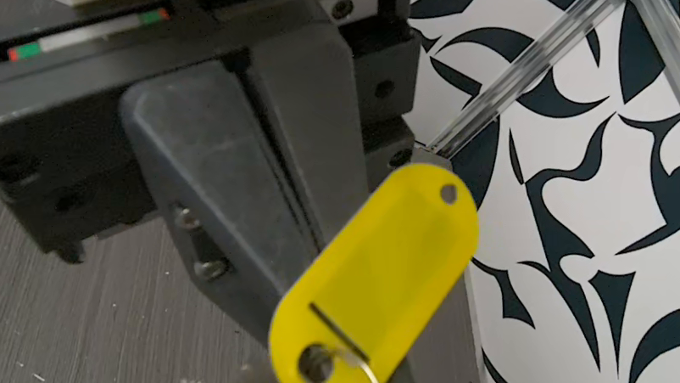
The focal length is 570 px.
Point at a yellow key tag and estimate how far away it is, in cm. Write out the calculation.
Location: (374, 288)
Endpoints: (325, 249), (425, 326)
Apparent size = sqrt((425 - 325)**2 + (326 - 249)**2) = 126 px
True size ~ 2.2 cm
Distance from the camera = focal length * true size / apparent size = 570 * 2.2 / 126 = 10.0 cm
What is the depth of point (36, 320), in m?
0.49
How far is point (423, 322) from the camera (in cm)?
10.4
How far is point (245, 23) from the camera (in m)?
0.12
